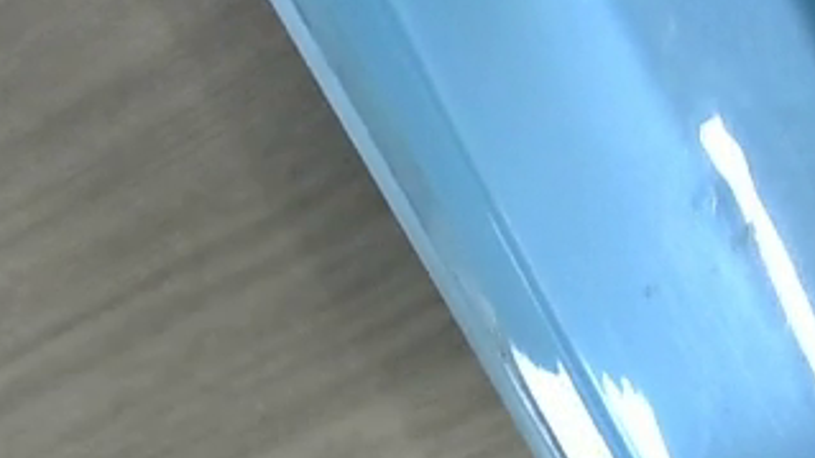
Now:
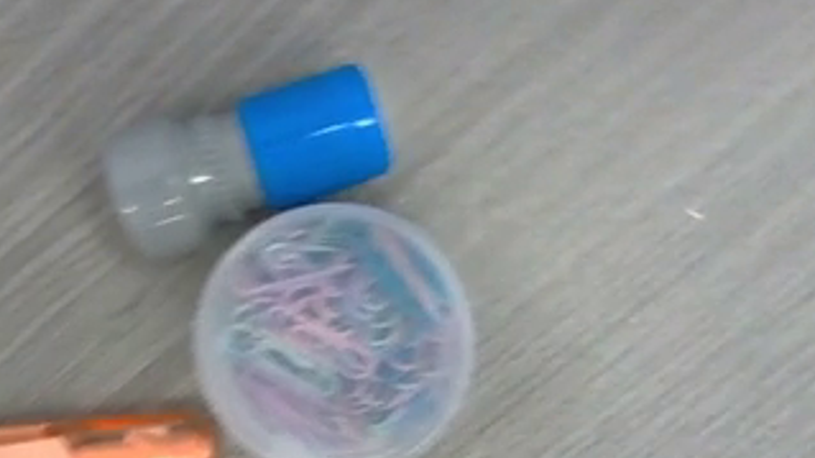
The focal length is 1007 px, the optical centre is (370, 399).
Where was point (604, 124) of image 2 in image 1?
out of view
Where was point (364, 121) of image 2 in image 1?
out of view
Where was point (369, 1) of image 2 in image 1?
out of view
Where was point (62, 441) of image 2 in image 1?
out of view
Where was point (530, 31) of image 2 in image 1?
out of view
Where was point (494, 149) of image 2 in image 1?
out of view
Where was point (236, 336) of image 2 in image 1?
out of view
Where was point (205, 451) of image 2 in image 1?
out of view
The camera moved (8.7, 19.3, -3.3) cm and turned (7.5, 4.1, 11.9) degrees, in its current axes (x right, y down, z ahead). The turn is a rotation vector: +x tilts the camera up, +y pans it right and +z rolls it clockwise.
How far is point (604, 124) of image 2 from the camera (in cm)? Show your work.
In image 1: out of view, so can't triangulate
Depth by eye ≈ 25.3 cm
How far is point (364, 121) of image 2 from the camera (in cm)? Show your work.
In image 1: out of view, so can't triangulate
Depth by eye ≈ 23.2 cm
